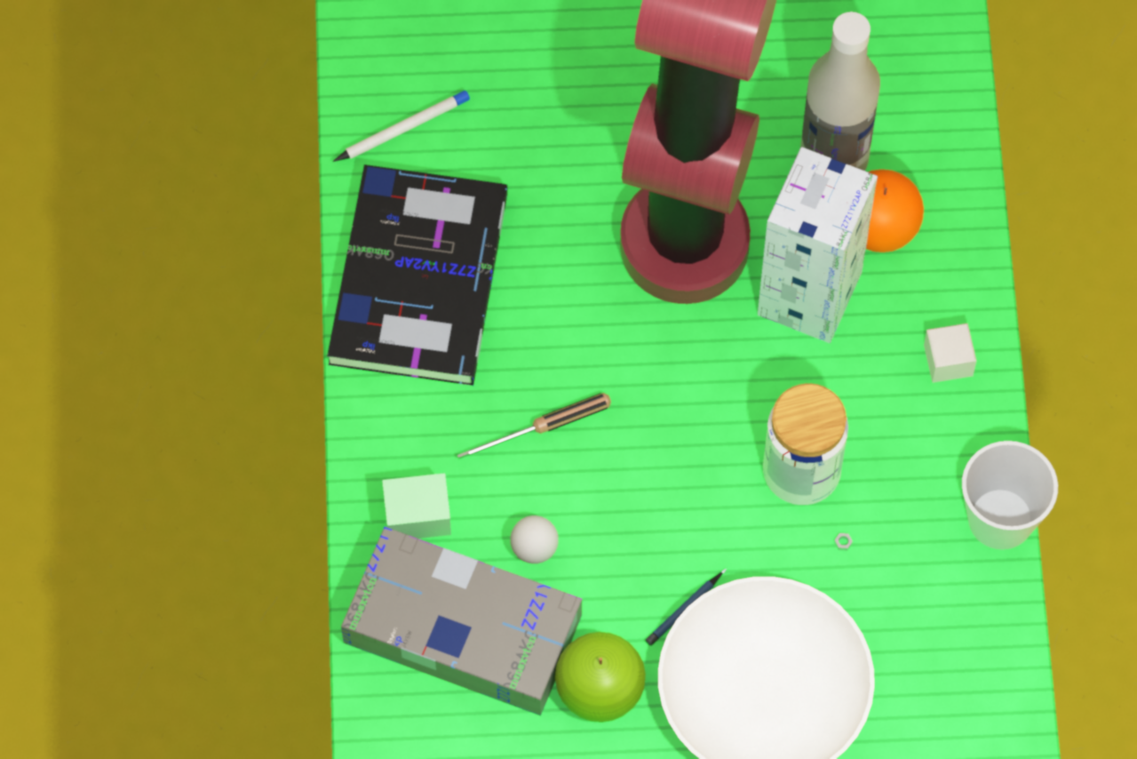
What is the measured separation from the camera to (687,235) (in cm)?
333.1

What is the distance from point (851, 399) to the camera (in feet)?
11.061

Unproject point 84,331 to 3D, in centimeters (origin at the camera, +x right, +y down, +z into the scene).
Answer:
(-50.4, -4.9, 417.3)

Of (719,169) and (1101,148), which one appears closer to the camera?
(719,169)

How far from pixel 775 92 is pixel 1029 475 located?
0.427 metres

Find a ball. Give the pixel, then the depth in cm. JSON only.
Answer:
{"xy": [534, 539], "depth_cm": 328.0}

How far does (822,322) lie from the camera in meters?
3.359

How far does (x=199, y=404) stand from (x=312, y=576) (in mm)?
224

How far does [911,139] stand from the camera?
3468 mm

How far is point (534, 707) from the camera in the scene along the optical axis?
3244 mm

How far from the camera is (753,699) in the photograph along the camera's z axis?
3262mm

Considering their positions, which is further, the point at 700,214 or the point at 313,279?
the point at 313,279

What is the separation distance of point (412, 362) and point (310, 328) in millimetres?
824

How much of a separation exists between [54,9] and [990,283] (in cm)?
132.9

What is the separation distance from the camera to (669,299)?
3.397 meters

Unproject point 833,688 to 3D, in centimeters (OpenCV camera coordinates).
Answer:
(21.6, 25.1, 325.8)

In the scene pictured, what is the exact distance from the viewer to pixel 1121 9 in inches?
170.26

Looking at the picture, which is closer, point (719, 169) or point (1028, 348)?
point (719, 169)

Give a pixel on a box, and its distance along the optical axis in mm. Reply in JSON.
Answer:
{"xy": [461, 620], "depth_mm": 3248}
